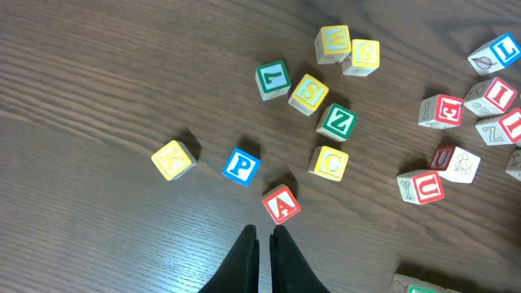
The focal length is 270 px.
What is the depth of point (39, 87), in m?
0.293
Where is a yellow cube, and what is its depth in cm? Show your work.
Location: (174, 161)
Opposite edges: (160, 170), (187, 149)
Span in the image = √((187 - 160)² + (170 - 149)²) = 34 px
Real span ≈ 3.4 cm
Distance from the camera = focal length · real span / span in the image = 270 · 3.4 / 34 = 27.0 cm
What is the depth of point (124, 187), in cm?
29.0
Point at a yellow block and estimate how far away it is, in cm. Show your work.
Location: (331, 162)
Opposite edges: (326, 178), (336, 150)
Span in the image = √((336 - 326)² + (178 - 150)²) = 30 px
Real span ≈ 3.0 cm
Distance from the camera = focal length · real span / span in the image = 270 · 3.0 / 30 = 27.0 cm
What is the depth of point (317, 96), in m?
0.277
